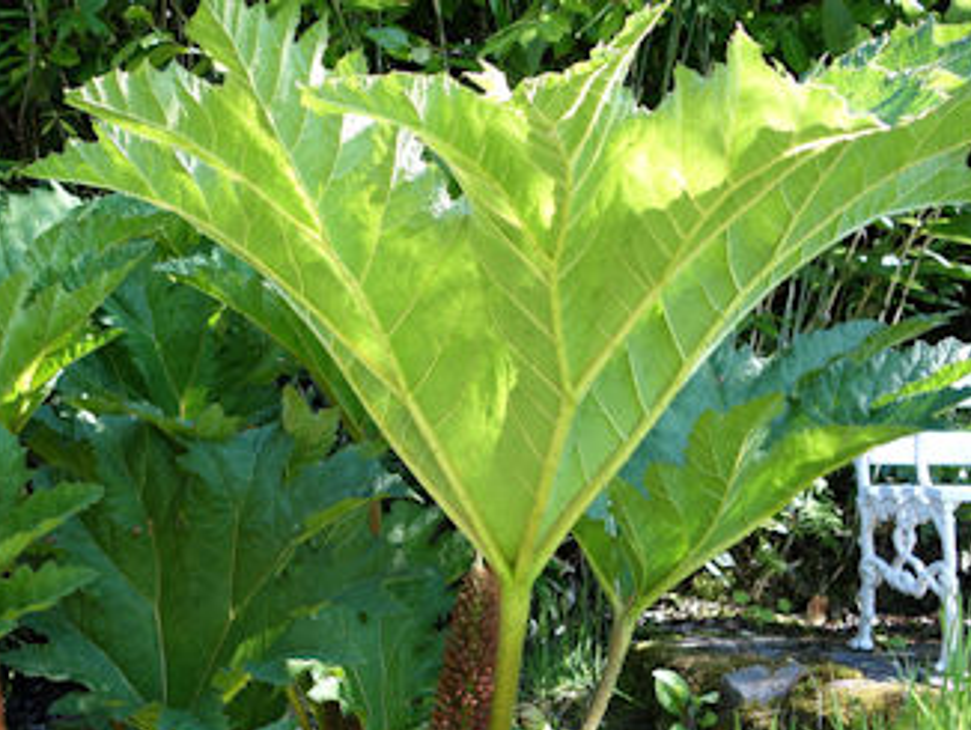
- Depth of the rock @ 761,683 from the viewer in metres?
- around 4.57 m
- Estimate depth: the large palmate leaf @ 758,448. I need it in metres.
- around 2.65 m
- the camera and the spot at 132,576 less than 5 m apart? True or false?
- true
- How far are the large palmate leaf @ 758,448 and the spot at 281,138 from each other in metres?
- around 0.90 m
- Estimate the distance that separates the spot at 111,531 and the rock @ 761,683. I need it in metres.
- around 2.37 m
- Has the spot at 111,531 got more than 6 m of space between it and the camera? True or false?
- false
- Tell me the distance from the viewpoint to the spot at 281,138. I need it in metres.
- around 2.27 m
